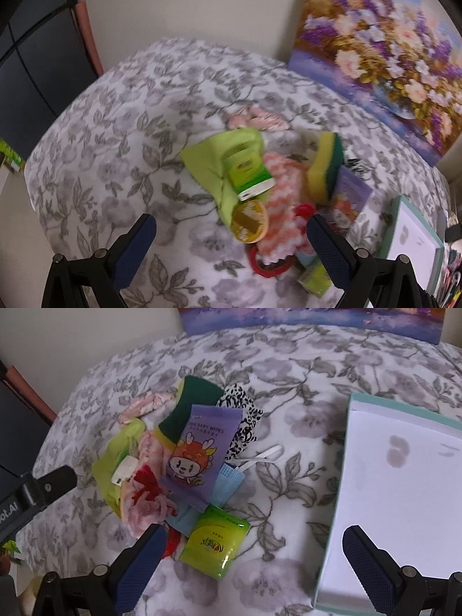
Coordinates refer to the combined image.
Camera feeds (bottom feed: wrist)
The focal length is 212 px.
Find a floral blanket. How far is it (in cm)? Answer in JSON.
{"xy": [283, 376], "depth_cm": 28.8}
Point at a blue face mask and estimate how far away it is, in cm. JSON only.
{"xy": [229, 480], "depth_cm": 21.4}
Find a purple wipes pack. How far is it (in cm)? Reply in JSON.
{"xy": [198, 456], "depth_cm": 19.0}
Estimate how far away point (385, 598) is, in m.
0.058
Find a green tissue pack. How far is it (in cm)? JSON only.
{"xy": [215, 541], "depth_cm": 18.4}
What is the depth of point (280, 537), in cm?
20.0
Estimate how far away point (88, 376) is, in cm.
52.2
